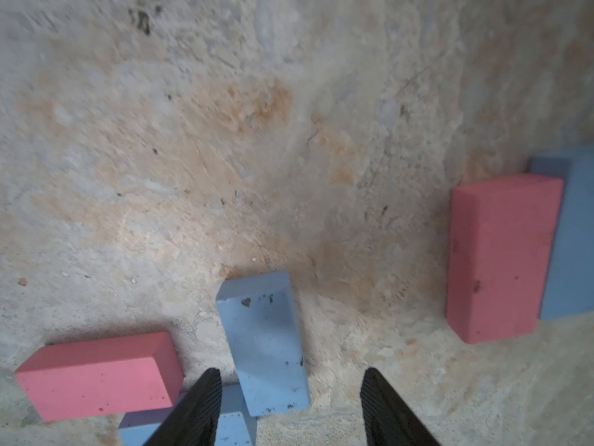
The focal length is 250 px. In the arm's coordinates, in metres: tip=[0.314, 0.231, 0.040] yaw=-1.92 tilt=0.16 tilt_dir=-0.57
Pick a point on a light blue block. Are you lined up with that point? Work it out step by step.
Light blue block: pixel (263, 344)
Spot straight below the gripper: (289, 353)
Error right in the image: about -0.011 m
Error up in the image: about 0.004 m
Image right, in the arm's axes = (cos(yaw), sin(yaw)) = (cos(-1.92), sin(-1.92)) = (-0.342, -0.940)
Image up, in the arm's axes = (-sin(yaw), cos(yaw)) = (0.940, -0.342)
Move = error right * image right + error up * image up = -0.011 * (-0.342, -0.940) + 0.004 * (0.940, -0.342) = (0.008, 0.009) m
Goal = tip + move = (0.314, 0.231) + (0.008, 0.009) = (0.322, 0.240) m
Distance to move = sqrt(0.008^2 + 0.009^2) = 0.012 m
Lined up (within 0.02 m)? 0.012 < 0.02, so yes
